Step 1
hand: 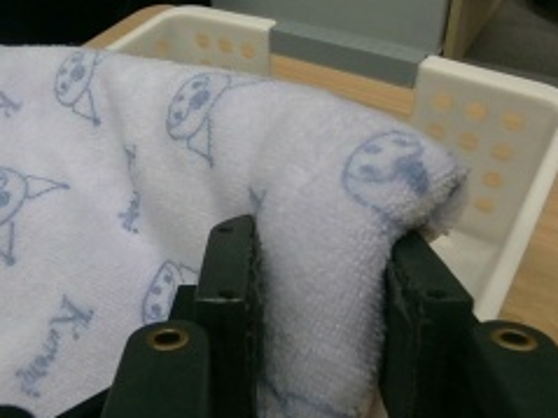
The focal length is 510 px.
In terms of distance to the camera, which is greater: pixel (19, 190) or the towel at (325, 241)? Pixel (19, 190) lies farther out.
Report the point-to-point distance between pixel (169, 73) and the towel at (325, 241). About 8.7cm, straight-line.
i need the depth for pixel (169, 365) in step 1 Close to 6.3cm.
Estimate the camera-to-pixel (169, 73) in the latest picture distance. Roughly 15.1cm.
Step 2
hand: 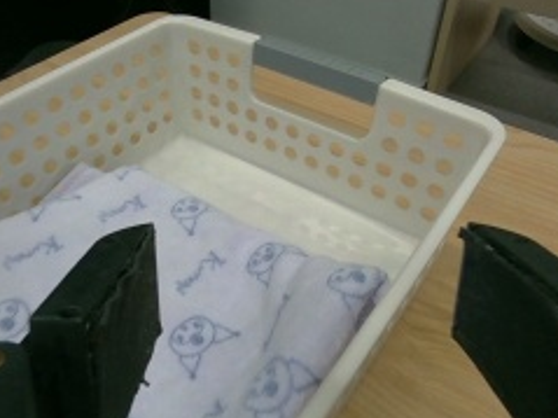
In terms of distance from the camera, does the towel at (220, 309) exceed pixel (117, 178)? no
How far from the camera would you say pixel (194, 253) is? Maybe 24.2cm.
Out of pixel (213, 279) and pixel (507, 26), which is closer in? Pixel (213, 279) is nearer.
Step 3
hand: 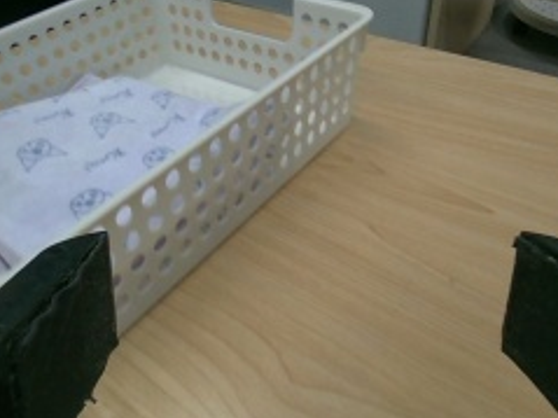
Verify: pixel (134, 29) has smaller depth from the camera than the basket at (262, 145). no
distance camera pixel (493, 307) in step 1 13.6cm from the camera.
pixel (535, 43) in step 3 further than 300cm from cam no
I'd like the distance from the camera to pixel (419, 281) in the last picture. Roughly 27.0cm from the viewpoint.
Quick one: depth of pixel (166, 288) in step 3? Roughly 26.5cm.
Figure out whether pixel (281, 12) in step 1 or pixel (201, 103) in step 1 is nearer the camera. That would be pixel (201, 103) in step 1.
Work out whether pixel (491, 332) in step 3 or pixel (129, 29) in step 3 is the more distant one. Pixel (129, 29) in step 3 is further away.
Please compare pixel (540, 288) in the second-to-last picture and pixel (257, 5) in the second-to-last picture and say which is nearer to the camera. Pixel (540, 288) in the second-to-last picture is the nearer one.
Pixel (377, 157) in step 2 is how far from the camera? It's 27.5cm away.
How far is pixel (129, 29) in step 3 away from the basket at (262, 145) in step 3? I get 21.6cm.
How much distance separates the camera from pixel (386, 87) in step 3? 42.2cm from the camera.
